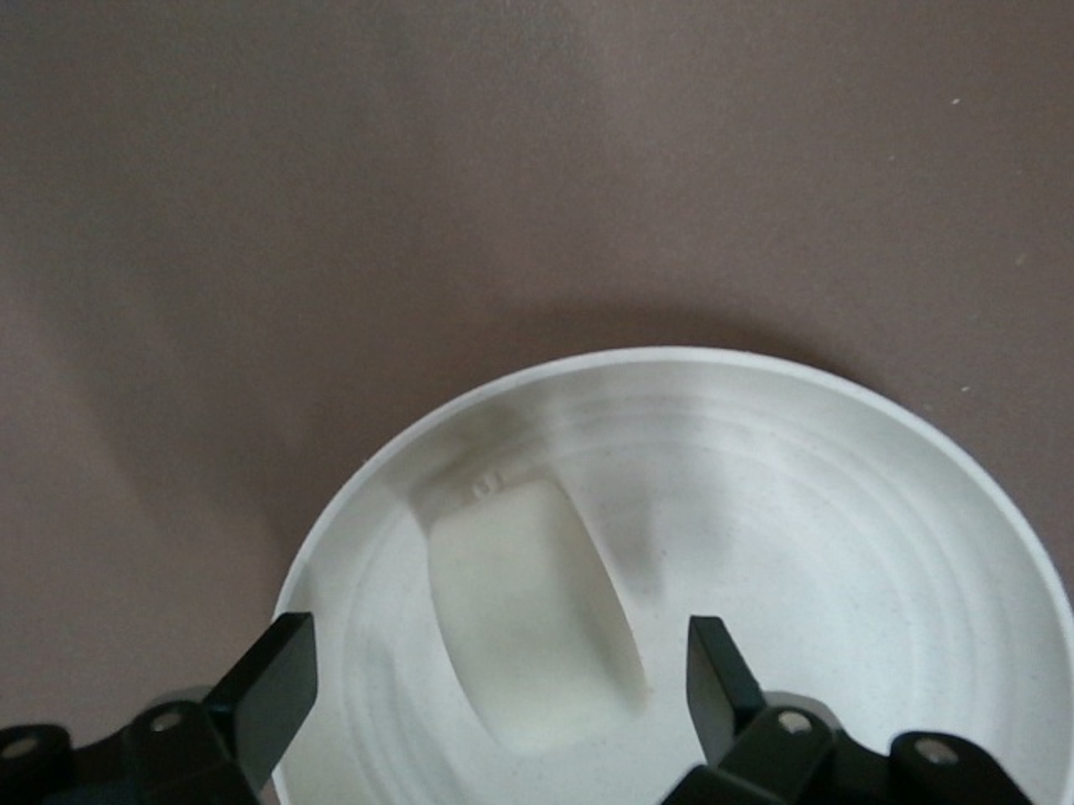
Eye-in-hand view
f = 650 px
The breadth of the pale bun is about 43 mm.
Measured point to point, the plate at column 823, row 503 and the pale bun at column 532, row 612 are 78 mm apart.
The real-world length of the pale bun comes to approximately 62 mm.
